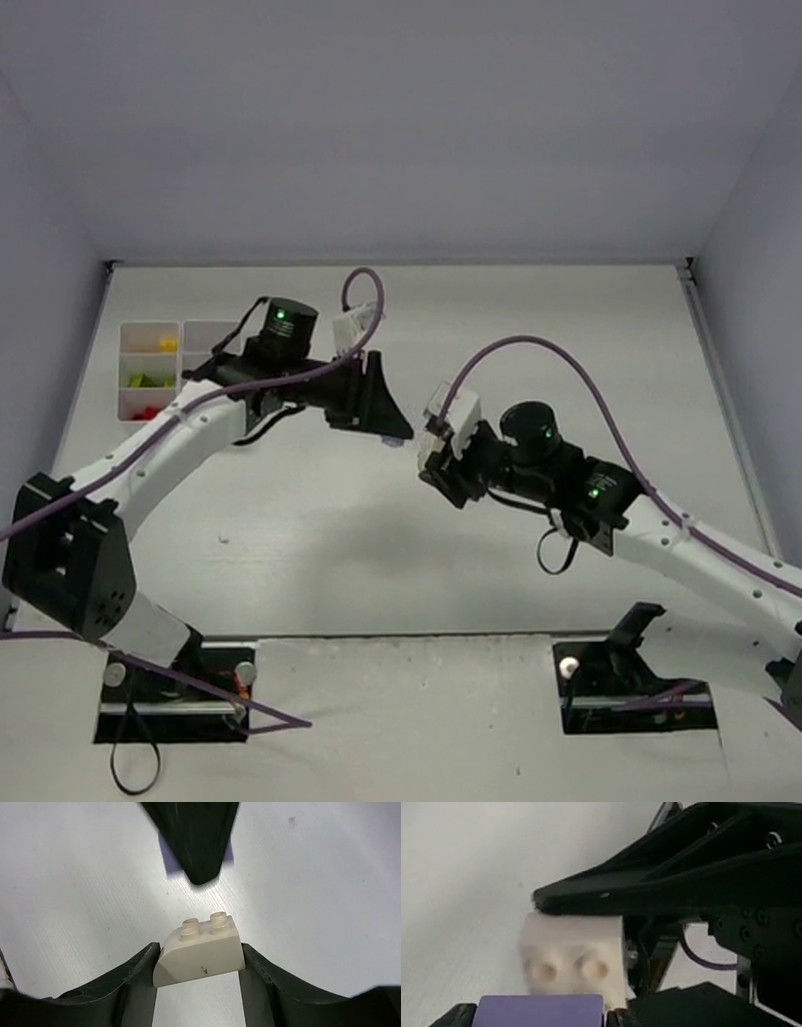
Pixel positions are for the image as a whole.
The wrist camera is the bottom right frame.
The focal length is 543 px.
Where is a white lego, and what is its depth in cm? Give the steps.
Pixel: (573, 962)
Edge pixels: (520, 958), (624, 964)
Span in the image = √((624 − 520)² + (964 − 958)²) = 104 px
True span ≈ 3.2 cm
Distance from the camera = focal length × true span / span in the image = 543 × 3.2 / 104 = 16.7 cm
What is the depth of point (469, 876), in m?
0.375
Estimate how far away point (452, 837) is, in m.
0.363
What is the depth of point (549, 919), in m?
0.175
